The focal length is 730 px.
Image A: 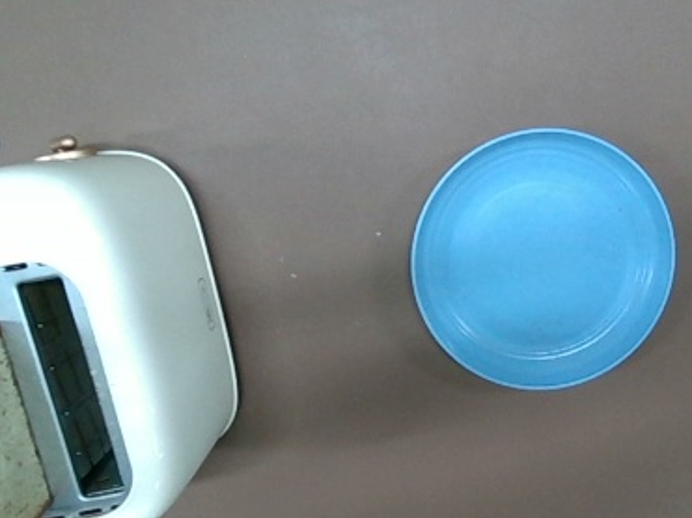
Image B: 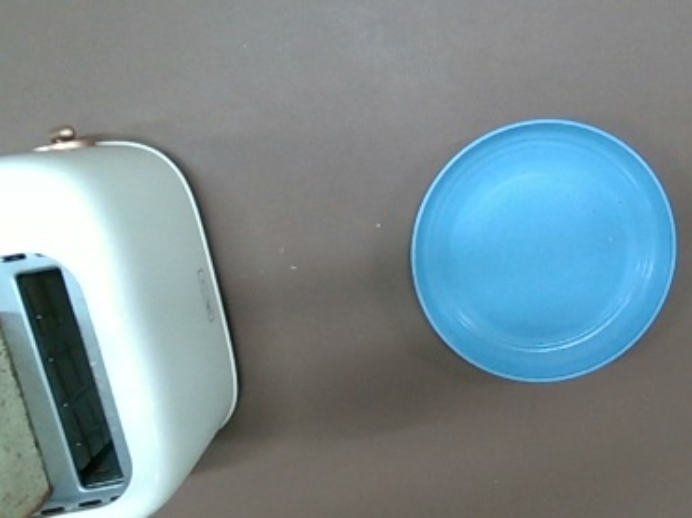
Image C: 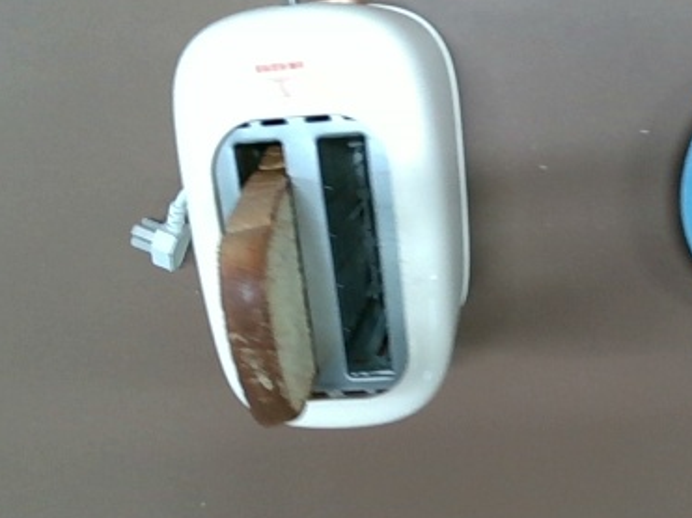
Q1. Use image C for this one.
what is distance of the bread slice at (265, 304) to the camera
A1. Maybe 12.1 inches.

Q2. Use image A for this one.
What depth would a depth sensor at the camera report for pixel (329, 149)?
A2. 21.5 inches from the camera.

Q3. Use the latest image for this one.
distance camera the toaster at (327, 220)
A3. About 14.7 inches.

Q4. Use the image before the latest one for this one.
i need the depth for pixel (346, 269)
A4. The depth is 22.1 inches.

